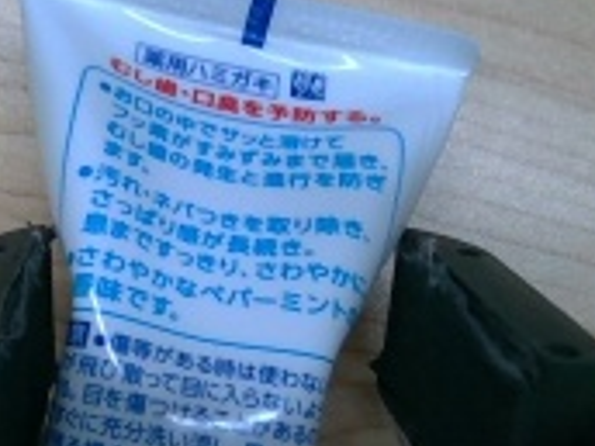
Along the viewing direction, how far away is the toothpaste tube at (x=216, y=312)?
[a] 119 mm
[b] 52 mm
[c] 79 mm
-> c
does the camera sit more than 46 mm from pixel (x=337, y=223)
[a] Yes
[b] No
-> a
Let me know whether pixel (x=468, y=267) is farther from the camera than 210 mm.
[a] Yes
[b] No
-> b
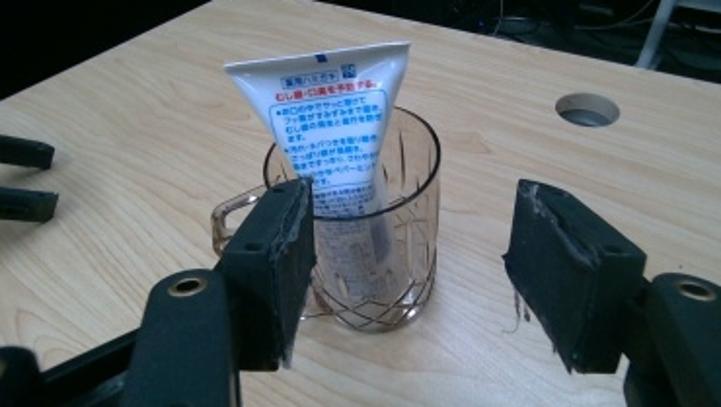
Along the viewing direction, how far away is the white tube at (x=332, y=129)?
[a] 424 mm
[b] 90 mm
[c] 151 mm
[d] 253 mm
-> c
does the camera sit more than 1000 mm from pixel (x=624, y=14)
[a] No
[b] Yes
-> b
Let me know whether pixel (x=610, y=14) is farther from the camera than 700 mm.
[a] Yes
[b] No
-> a
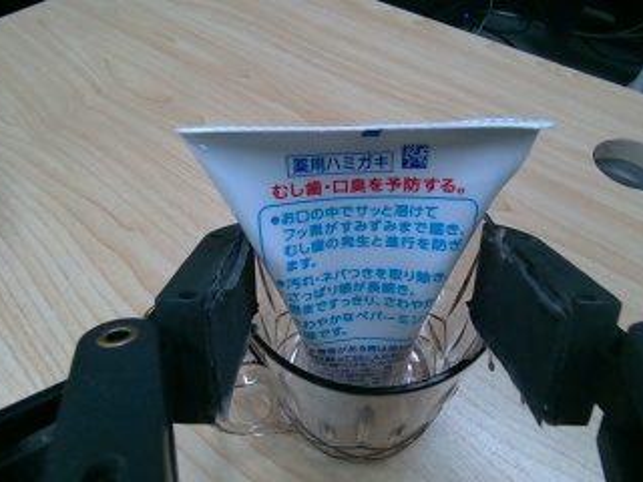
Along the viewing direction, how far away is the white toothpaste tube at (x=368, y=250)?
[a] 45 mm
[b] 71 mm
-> b
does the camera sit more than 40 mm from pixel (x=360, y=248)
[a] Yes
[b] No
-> a
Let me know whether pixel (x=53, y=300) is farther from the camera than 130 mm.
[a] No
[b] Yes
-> b
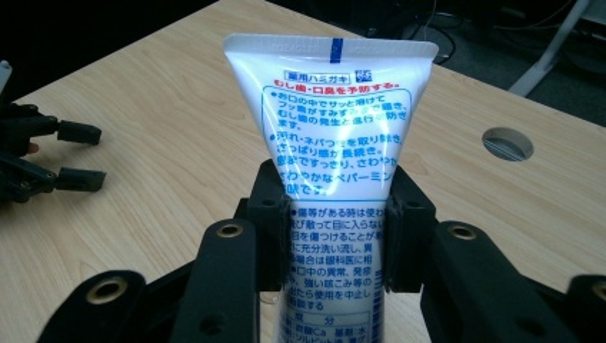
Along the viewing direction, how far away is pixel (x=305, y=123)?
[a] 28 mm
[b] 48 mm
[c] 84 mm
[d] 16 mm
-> c
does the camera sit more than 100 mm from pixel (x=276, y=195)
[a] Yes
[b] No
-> b
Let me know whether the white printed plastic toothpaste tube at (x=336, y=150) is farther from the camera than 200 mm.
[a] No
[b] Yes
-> a
